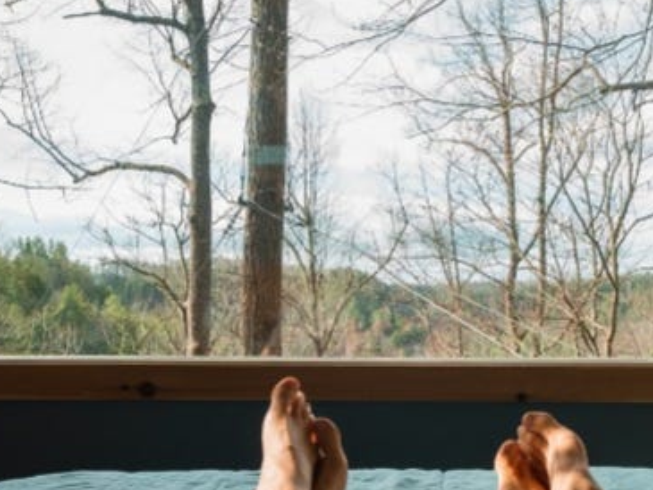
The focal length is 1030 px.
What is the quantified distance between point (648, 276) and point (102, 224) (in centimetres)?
138

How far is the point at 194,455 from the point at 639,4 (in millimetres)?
1558

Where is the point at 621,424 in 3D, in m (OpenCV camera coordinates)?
(0.71, 0.43, 2.44)

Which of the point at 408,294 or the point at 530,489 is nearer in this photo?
the point at 530,489

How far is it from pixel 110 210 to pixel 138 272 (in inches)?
6.8

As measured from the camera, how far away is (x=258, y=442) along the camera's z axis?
97.8 inches

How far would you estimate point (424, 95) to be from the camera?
8.47ft

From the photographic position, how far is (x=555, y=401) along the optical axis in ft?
8.05

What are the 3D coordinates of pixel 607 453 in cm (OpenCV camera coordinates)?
(67, 49, 243)

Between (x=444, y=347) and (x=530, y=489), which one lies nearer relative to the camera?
(x=530, y=489)

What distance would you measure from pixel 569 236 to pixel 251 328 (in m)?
0.84

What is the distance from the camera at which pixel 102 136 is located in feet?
8.66

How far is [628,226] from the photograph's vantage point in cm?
255

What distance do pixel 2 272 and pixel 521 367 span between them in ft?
4.31

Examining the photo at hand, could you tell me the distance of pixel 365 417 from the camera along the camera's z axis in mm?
2497

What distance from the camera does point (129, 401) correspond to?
255 centimetres

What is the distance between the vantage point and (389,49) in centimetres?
258

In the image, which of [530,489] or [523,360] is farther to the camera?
[523,360]

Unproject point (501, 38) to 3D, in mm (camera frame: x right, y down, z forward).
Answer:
(444, -522, 2563)

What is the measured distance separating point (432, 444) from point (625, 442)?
46 cm

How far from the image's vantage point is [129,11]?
2.63 metres
